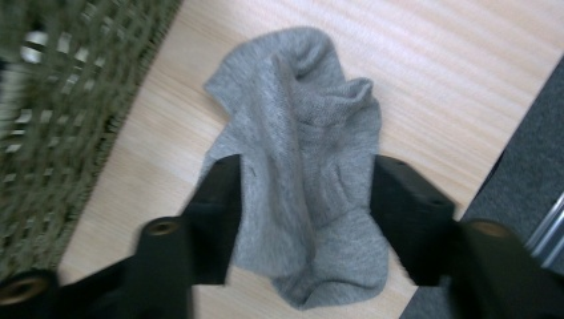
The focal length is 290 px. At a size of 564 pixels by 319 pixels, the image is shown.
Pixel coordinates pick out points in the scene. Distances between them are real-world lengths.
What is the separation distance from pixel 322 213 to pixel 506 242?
9.7 cm

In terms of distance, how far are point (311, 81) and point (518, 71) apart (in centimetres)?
10.9

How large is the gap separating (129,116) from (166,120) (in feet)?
0.071

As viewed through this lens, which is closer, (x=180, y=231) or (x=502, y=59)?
(x=180, y=231)

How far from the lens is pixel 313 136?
14.7 centimetres

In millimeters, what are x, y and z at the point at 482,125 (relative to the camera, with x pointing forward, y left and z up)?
(154, -108, 18)

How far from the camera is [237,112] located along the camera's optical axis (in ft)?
0.482

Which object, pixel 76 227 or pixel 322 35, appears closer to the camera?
pixel 322 35

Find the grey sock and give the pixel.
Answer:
[299,180]

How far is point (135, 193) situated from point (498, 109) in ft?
0.676

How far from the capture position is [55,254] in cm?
16.3

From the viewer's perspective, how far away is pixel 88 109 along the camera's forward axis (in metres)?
0.129

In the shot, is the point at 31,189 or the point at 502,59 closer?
the point at 31,189

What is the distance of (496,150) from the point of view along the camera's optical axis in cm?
15.5

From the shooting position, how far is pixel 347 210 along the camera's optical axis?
162 millimetres

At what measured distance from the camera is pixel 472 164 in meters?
0.156

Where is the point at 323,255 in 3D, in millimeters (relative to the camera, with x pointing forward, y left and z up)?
(159, -23, -53)

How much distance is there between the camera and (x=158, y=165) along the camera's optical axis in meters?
0.164
